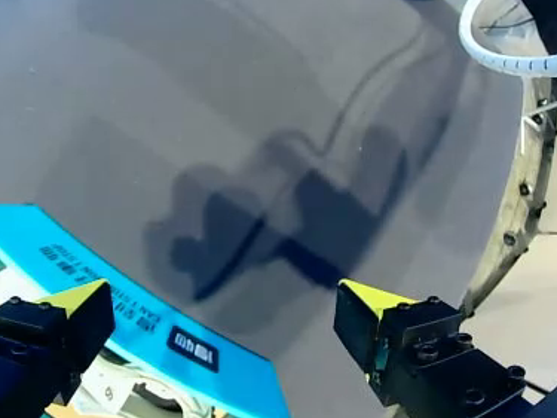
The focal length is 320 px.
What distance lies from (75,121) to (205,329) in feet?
0.997

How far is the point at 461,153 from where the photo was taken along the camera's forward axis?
420 mm

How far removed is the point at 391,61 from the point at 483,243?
31.7 centimetres

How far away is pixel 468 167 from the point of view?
1.387ft

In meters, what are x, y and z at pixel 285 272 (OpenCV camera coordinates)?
(0.010, 0.076, 0.371)

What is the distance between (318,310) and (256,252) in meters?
0.110

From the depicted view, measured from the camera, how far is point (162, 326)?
0.286 meters

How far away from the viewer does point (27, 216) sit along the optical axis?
271mm

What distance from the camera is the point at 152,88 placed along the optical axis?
33.8 centimetres

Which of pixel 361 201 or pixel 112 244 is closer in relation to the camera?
pixel 112 244

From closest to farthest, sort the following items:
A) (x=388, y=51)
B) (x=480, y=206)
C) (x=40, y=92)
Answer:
1. (x=40, y=92)
2. (x=388, y=51)
3. (x=480, y=206)

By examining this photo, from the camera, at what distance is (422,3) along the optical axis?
0.411 m

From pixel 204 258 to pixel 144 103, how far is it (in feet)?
0.651

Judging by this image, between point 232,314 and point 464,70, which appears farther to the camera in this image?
point 464,70

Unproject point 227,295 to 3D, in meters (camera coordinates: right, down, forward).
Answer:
(-0.057, 0.103, 0.359)

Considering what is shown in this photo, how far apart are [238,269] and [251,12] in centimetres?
33.1

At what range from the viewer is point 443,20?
1.373ft

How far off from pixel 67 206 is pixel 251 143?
241mm

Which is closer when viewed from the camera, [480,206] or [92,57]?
[92,57]

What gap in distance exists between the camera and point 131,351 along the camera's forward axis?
0.210 metres

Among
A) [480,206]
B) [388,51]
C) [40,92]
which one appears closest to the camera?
[40,92]

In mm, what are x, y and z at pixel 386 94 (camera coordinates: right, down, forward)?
(154, -150, 394)

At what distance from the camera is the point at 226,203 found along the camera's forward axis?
0.357 m
